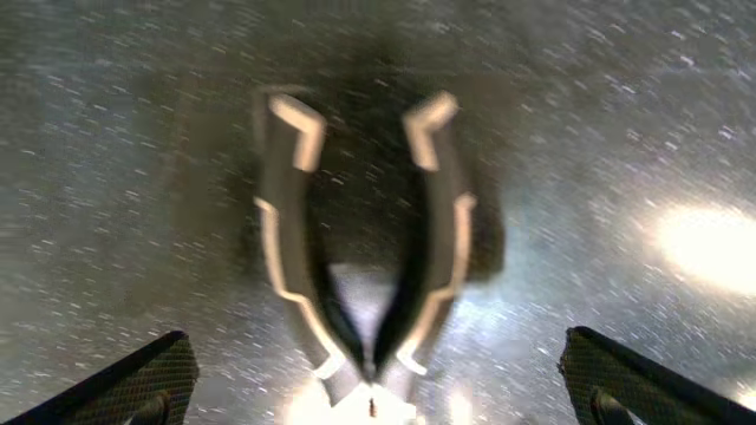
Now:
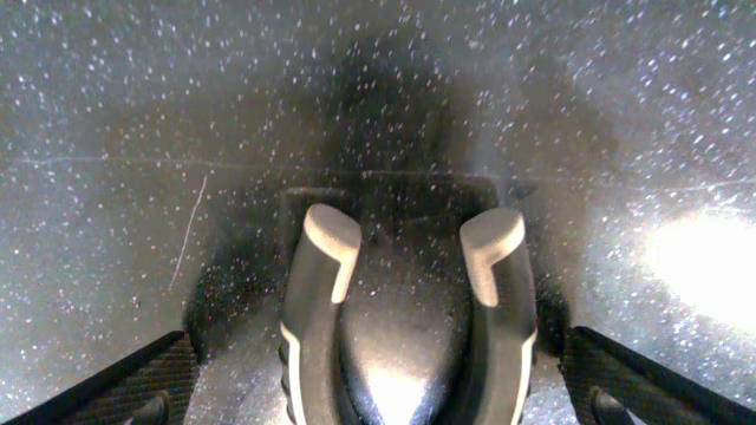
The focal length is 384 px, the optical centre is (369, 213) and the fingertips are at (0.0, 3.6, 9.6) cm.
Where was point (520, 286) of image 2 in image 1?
[454, 154]
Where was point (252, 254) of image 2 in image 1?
[233, 148]
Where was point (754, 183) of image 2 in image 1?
[648, 76]
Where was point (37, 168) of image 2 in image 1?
[43, 73]
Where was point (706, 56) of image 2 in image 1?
out of view
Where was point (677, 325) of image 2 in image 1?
[594, 202]
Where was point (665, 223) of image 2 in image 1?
[577, 111]
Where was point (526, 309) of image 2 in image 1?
[459, 174]
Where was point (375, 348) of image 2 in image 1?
[341, 231]
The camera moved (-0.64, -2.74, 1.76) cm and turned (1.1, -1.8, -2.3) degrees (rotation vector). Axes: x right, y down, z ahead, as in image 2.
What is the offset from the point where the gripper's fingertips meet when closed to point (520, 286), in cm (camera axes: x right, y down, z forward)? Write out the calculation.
Match in image 1: (454, 154)
Lens distortion: small
With the camera's turn undone = (454, 154) rotated by (-1.1, 1.8, 2.3) degrees = (469, 165)
Parallax in y = 165 - 286 = -121 px
Pixels from centre = 165 - 213 = -48 px
Depth = (focal length * move down - pixels from centre * move ahead) / parallax = (384 * (-2.74) - (-48) * 1.76) / (-121) = (-1052.16 - (-84.48)) / (-121) = -967.68 / (-121) = 8.0 cm
Right of the camera = (x - centre x) * depth / focal length = (520 - 369) * 8.0 / 384 = 3.1 cm
Down from the camera = (y - centre y) * depth / focal length = (286 - 213) * 8.0 / 384 = 1.5 cm
From the fingertips = (right, down, depth) - fingertips = (3.1, 1.5, 8.0) - (0.0, 3.6, 9.6) = (3.1, -2.1, -1.6) cm
Would the fingertips close on that exact spot? no
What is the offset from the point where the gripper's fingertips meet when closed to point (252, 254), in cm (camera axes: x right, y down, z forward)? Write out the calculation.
Match in image 1: (233, 148)
Lens distortion: small
With the camera's turn undone = (233, 148) rotated by (-1.1, 1.8, 2.3) degrees = (249, 151)
Parallax in y = 151 - 254 = -103 px
Pixels from centre = 151 - 213 = -62 px
Depth = (focal length * move down - pixels from centre * move ahead) / parallax = (384 * (-2.74) - (-62) * 1.76) / (-103) = (-1052.16 - (-109.12)) / (-103) = -943.04 / (-103) = 9.2 cm
Right of the camera = (x - centre x) * depth / focal length = (252 - 369) * 9.2 / 384 = -2.8 cm
Down from the camera = (y - centre y) * depth / focal length = (254 - 213) * 9.2 / 384 = 1.0 cm
From the fingertips = (right, down, depth) - fingertips = (-2.8, 1.0, 9.2) - (0.0, 3.6, 9.6) = (-2.8, -2.6, -0.4) cm
Would the fingertips close on that exact spot? no
